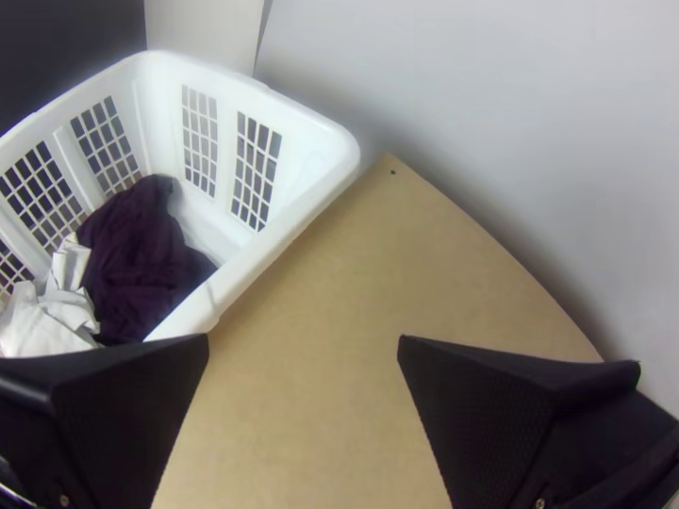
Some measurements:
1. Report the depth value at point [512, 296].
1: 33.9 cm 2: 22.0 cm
1
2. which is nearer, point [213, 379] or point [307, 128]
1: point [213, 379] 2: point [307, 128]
1
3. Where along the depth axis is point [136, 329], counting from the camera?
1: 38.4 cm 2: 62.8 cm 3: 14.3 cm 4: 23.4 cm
1
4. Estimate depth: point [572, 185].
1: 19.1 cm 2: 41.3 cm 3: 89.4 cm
2
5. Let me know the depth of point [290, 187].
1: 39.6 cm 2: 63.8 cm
1
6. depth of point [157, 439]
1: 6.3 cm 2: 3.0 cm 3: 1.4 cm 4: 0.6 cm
1
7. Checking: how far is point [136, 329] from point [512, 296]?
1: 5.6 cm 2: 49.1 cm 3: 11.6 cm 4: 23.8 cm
2
